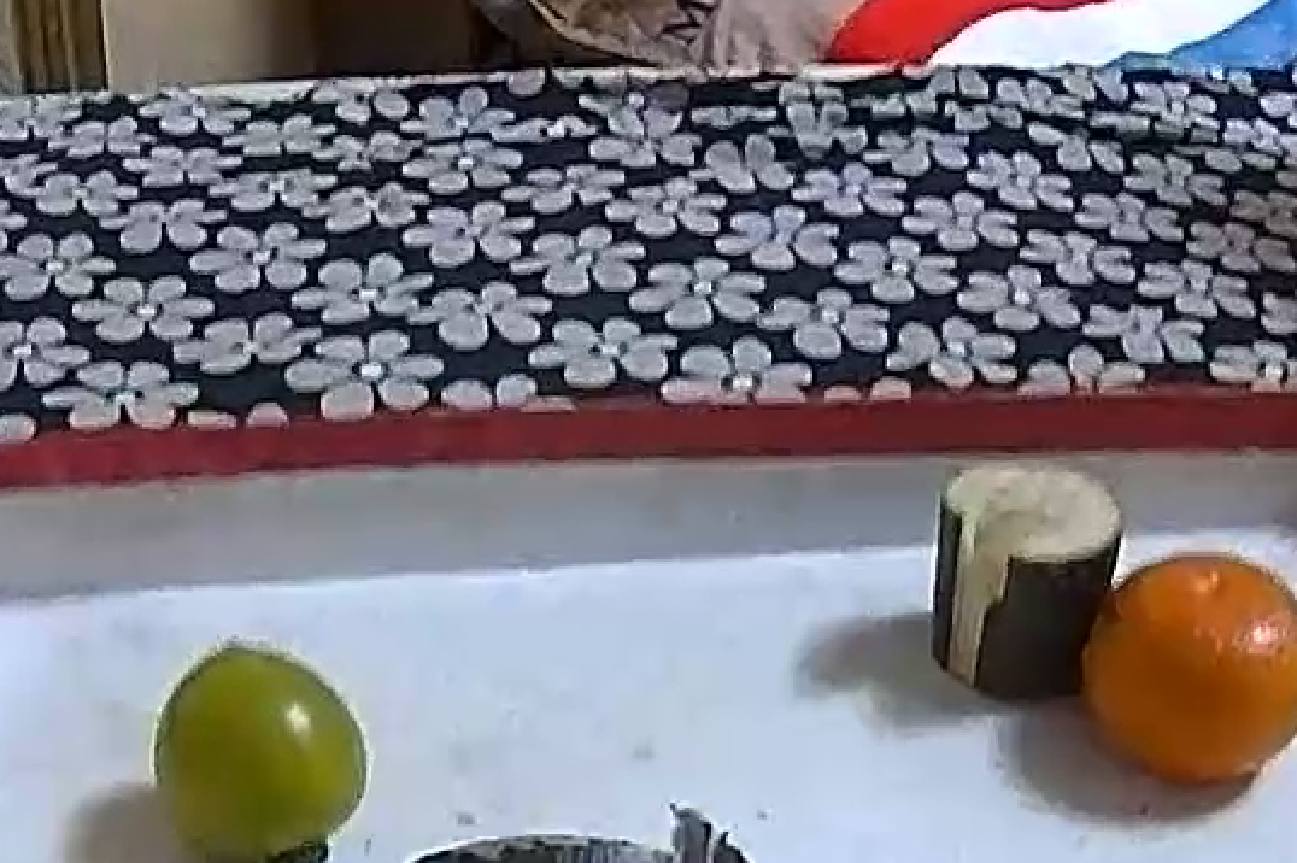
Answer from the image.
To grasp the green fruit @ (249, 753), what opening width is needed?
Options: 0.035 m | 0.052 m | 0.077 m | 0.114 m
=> 0.035 m
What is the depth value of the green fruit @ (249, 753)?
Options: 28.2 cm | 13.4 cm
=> 28.2 cm
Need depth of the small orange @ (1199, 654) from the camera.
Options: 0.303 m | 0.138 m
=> 0.303 m
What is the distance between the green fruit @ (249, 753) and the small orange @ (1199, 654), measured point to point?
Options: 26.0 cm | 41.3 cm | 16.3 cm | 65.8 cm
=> 16.3 cm
